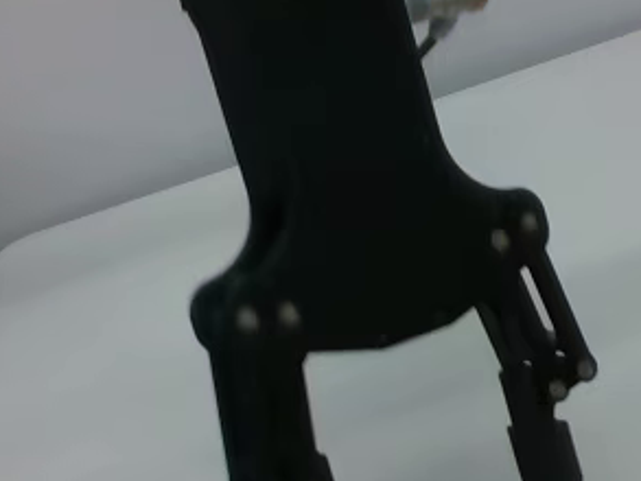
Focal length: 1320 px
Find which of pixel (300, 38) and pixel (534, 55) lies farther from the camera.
Between pixel (300, 38) and pixel (534, 55), the greater distance from the camera belongs to pixel (534, 55).
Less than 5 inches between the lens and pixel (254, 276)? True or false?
False
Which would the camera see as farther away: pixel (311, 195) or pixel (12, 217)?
As for pixel (311, 195) and pixel (12, 217), the farther away is pixel (12, 217).
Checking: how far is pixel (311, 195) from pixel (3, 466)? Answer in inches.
The real-world distance between pixel (311, 195) and pixel (3, 466) is approximately 13.5 inches.
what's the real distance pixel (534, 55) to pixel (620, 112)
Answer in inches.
distance from pixel (534, 55) to pixel (620, 112) is roughly 5.8 inches
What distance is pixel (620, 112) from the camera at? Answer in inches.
Pixel (620, 112) lies at roughly 30.9 inches from the camera.
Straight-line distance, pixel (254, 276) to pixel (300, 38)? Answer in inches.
The actual distance between pixel (254, 276) and pixel (300, 38) is close to 2.2 inches.
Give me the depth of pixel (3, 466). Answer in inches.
Judging by eye, pixel (3, 466) is 24.0 inches from the camera.
